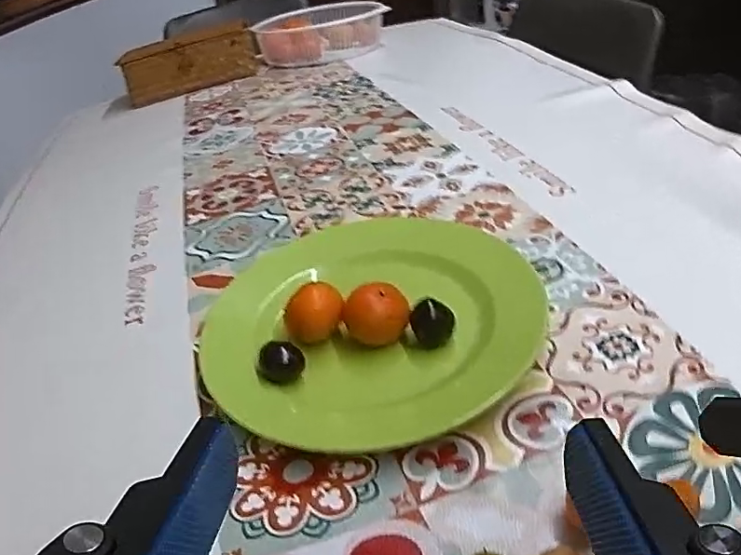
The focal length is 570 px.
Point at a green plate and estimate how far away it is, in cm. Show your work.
Position in the image: (358, 399)
Endpoints: (201, 370), (546, 301)
Size in the image = sqrt((546 - 201)^2 + (370 - 301)^2) = 352 px
Actual size: about 21.3 cm
Distance = focal length * actual size / size in the image = 570 * 21.3 / 352 = 34.5 cm
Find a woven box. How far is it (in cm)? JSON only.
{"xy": [186, 63], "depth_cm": 94.4}
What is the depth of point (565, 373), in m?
0.318
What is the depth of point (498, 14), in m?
2.097
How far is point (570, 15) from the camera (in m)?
0.842
